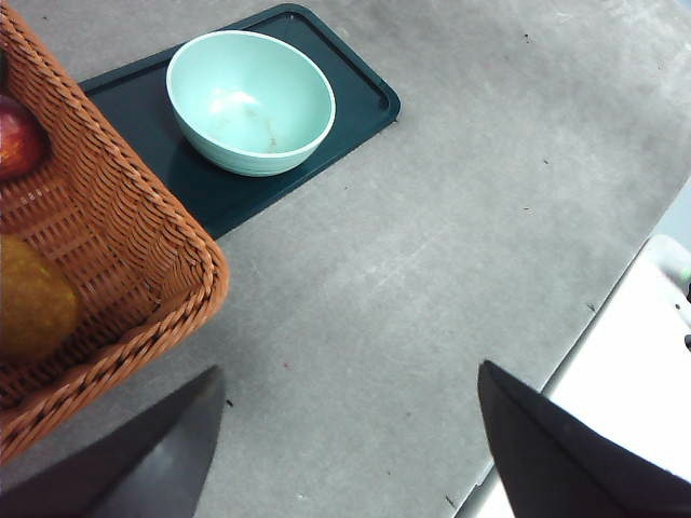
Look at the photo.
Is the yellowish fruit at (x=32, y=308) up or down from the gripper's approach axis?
down
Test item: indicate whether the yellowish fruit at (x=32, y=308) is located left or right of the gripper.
left
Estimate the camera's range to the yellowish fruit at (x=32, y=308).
0.255 meters
